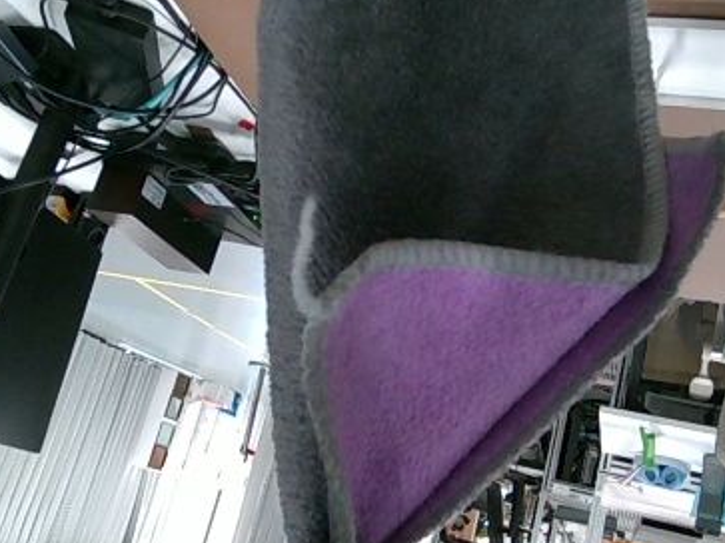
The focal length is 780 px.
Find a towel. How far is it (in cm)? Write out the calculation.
Location: (486, 220)
Opposite edges: (262, 196), (722, 196)
Apparent span = 722 - 262 = 460 px
Physical span ≈ 10.2 cm
Distance from the camera = focal length · physical span / apparent span = 780 · 10.2 / 460 = 17.3 cm
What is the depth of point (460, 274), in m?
0.16
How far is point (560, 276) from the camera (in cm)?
16.4
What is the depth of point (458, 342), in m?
0.16
